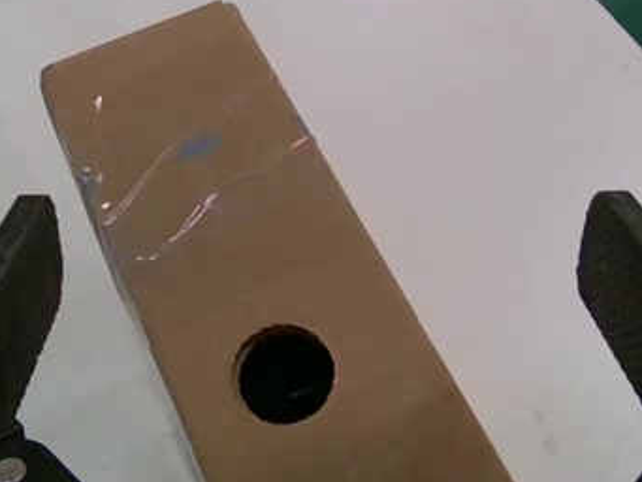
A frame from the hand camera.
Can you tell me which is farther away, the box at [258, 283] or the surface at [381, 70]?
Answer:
the surface at [381, 70]
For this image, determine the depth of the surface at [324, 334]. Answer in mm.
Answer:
approximately 166 mm
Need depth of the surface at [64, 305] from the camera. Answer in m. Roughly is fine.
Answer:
approximately 0.42 m
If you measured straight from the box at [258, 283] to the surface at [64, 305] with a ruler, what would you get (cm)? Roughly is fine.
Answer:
approximately 28 cm
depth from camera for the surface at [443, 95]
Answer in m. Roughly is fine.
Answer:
approximately 0.48 m
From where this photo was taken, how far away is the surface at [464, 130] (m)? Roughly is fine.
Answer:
approximately 0.47 m
